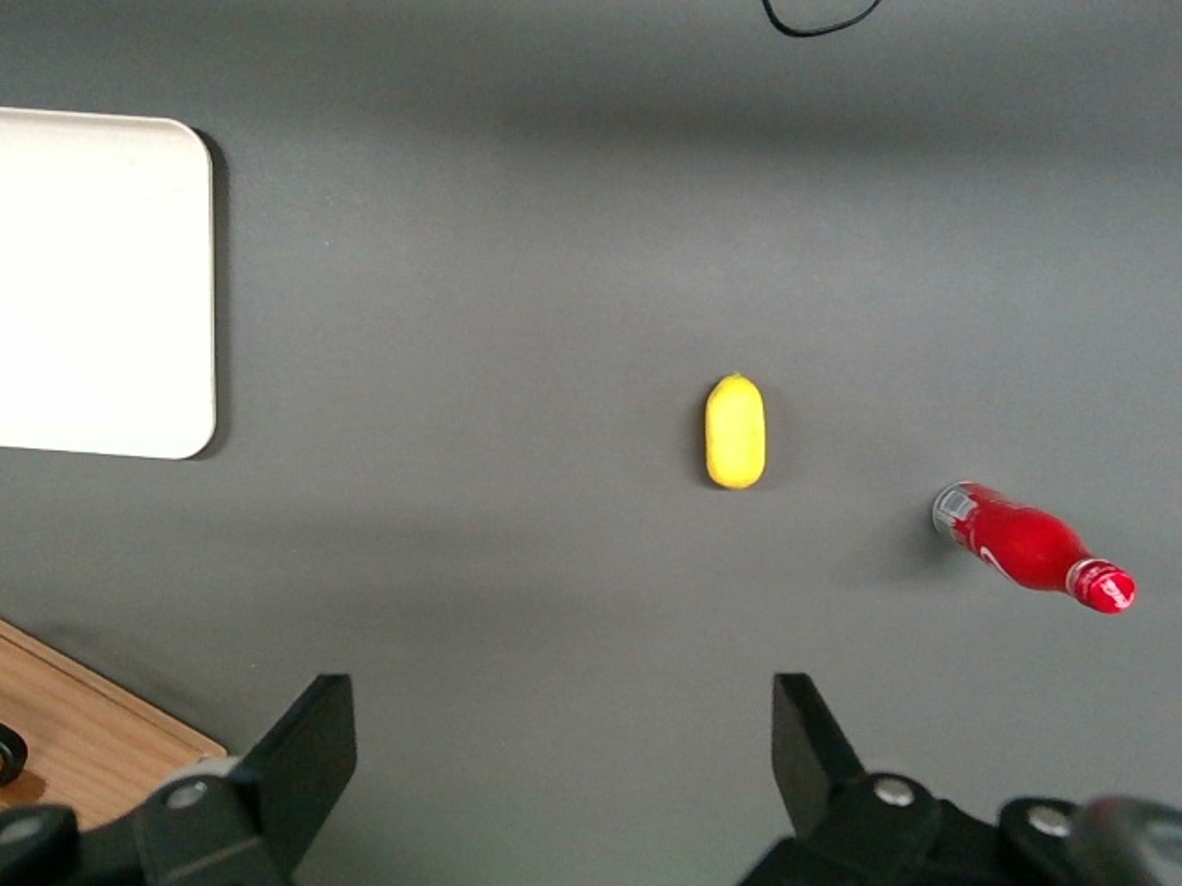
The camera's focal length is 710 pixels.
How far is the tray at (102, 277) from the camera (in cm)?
55.7
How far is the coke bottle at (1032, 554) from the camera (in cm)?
47.9
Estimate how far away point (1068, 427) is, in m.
0.568
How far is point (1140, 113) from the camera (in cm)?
53.2
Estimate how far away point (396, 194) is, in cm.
54.9
